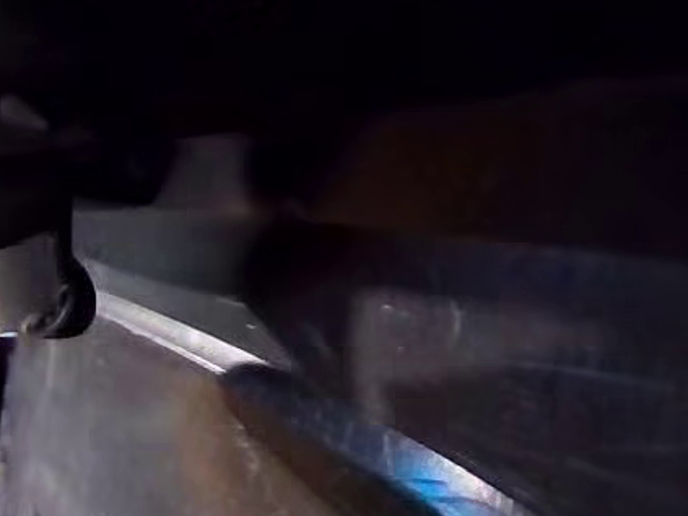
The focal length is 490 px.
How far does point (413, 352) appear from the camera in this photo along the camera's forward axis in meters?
0.072

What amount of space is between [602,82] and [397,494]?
5.9 centimetres

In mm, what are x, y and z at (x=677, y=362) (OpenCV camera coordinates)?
(36, 11, 61)

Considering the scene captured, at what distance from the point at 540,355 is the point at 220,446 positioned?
52 mm

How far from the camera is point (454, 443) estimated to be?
2.73 inches

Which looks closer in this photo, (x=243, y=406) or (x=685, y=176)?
(x=685, y=176)

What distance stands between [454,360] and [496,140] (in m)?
0.030

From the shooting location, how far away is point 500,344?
6.7 centimetres

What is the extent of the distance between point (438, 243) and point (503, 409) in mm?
22

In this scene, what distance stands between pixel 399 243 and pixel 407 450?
0.099 ft

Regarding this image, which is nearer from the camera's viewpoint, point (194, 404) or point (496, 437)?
point (496, 437)

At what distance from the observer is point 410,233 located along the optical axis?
0.072m

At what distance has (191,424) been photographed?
87 millimetres

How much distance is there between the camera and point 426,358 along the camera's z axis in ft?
0.233

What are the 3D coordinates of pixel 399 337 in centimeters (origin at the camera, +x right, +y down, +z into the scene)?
(0.8, 1.1, 7.3)

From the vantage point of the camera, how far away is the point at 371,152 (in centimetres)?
7.3

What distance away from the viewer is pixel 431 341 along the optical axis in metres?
0.071

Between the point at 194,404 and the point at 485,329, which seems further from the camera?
the point at 194,404

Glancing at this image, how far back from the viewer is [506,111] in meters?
0.067

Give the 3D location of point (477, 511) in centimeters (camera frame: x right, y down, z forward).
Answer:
(1.7, 3.2, 6.8)
